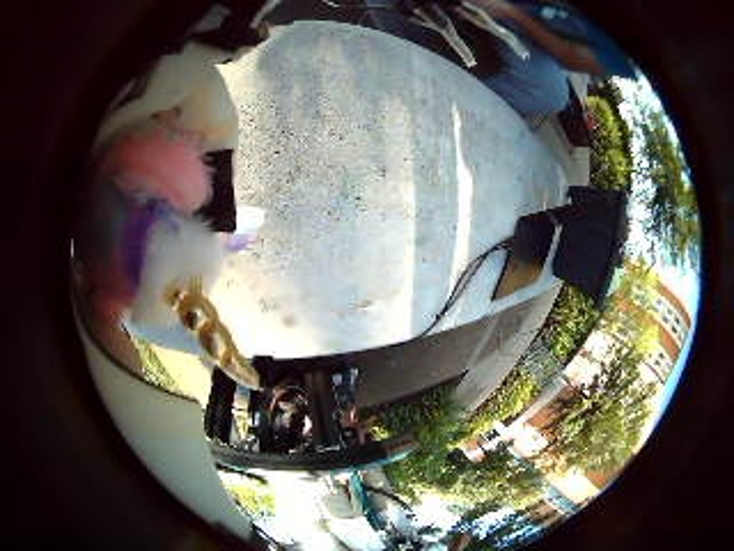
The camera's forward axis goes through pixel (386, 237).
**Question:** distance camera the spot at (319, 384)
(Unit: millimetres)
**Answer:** 325

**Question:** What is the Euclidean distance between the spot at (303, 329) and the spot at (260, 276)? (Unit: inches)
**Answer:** 4.6

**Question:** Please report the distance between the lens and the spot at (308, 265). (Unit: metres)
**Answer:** 0.230

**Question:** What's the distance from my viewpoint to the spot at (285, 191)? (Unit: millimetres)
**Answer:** 187

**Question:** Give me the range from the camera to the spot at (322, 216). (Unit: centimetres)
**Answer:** 21.4

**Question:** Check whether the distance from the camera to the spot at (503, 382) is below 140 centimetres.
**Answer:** nope

